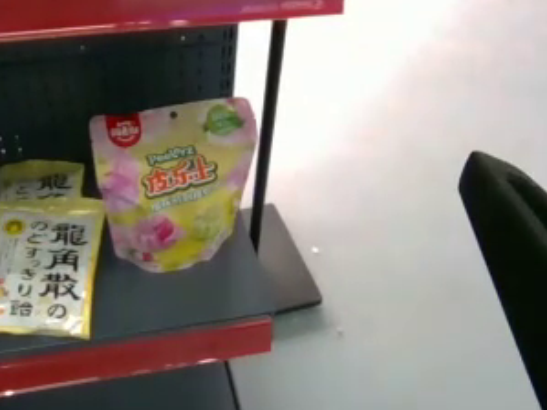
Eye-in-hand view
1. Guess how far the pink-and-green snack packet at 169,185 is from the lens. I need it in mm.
637 mm
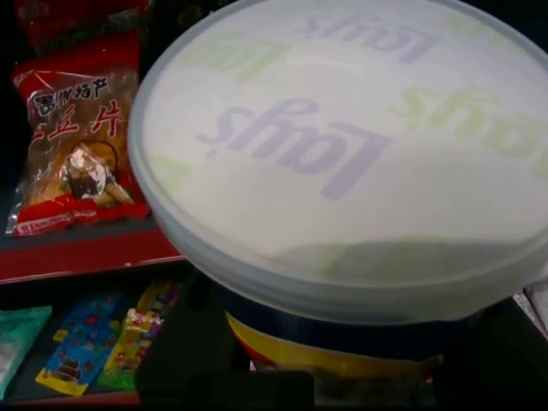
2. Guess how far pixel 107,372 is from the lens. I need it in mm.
797 mm
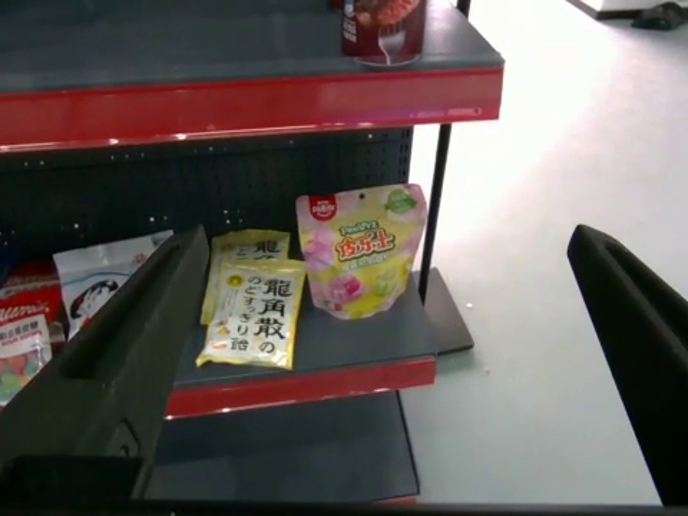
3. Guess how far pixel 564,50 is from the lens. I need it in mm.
2723 mm
